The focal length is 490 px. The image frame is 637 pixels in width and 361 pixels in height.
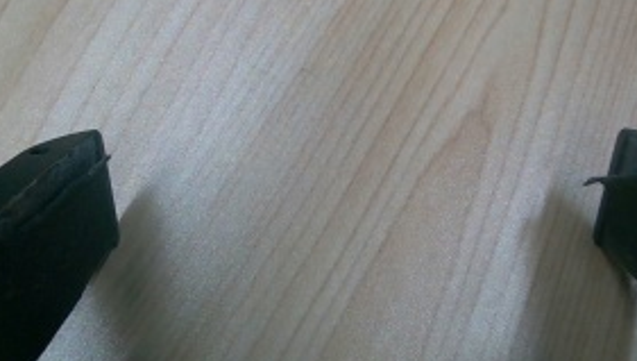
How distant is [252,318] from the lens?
0.094 meters

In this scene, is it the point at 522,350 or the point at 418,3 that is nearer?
the point at 522,350

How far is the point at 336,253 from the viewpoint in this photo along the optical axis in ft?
0.322

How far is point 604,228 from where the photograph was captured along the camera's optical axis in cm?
9.3

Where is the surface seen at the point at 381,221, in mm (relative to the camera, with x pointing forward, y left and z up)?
(100, -13, -8)

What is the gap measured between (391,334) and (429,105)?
49 millimetres

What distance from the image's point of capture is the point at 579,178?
0.341 ft

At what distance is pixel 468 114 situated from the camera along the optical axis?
0.355 ft

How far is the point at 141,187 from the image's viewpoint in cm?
10.3

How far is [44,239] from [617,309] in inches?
3.96

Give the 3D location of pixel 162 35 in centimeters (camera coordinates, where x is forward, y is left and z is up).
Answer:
(11.4, 3.7, 3.4)

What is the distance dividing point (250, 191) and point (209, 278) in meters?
0.019

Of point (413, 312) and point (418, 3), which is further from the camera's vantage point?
point (418, 3)

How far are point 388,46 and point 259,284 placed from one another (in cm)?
6.1

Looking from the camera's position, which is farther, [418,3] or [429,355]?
[418,3]

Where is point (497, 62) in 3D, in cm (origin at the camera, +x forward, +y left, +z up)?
(11.2, -4.1, 2.7)

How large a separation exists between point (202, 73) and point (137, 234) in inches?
1.51

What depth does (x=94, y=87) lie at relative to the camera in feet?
0.361

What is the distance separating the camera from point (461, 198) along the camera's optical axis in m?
0.102

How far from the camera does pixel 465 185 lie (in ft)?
0.338
